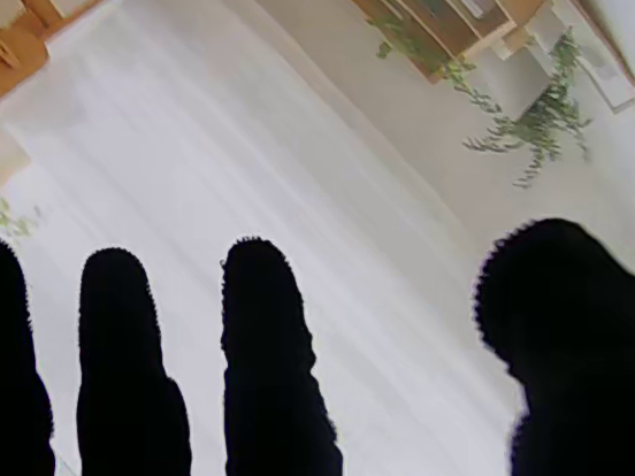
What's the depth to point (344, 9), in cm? I'd say 53.8 centimetres.
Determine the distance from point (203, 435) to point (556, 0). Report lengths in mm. They're about 513 millimetres apart.
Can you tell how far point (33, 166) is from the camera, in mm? Roughly 427 millimetres.
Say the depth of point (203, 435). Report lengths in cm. Point (203, 435) sits about 44.3 centimetres away.
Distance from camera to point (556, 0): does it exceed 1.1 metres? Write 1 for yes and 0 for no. 0
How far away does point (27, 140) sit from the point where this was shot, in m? Maybe 0.428 metres.
